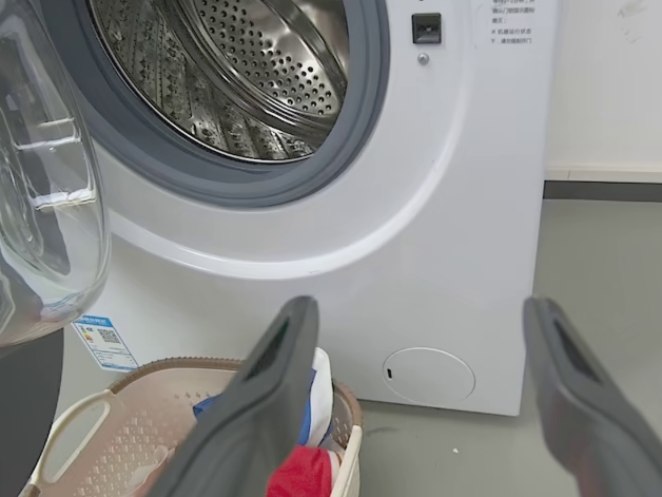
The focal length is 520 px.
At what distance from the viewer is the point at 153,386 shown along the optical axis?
2.099 ft

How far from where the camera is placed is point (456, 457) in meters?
0.63

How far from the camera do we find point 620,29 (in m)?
0.85

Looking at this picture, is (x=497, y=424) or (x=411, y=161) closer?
(x=411, y=161)

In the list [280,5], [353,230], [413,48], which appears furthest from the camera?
[280,5]

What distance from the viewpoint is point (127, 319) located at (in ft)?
2.36

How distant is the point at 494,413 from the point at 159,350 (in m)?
0.46

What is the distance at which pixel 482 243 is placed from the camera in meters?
0.48

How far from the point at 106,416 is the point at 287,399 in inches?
23.09

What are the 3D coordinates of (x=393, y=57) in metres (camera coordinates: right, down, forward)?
(0.052, -0.156, 0.431)

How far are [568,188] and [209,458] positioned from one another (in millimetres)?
1099

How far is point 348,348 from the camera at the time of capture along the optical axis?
2.071 feet

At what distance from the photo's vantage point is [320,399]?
53.0 cm

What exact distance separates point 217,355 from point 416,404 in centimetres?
27.1

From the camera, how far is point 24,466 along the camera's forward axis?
0.38 metres

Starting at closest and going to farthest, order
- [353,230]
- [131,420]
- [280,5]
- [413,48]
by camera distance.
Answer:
[413,48] → [353,230] → [131,420] → [280,5]

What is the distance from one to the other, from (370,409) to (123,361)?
36.3cm

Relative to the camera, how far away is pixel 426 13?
401mm

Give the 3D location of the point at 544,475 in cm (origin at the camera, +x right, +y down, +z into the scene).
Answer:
(25.5, 27.4, 58.1)

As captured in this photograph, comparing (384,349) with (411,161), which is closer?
(411,161)

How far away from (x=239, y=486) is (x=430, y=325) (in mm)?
510

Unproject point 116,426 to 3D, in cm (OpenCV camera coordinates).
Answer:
(-23.9, 20.1, 61.2)

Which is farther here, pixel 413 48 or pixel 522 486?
pixel 522 486
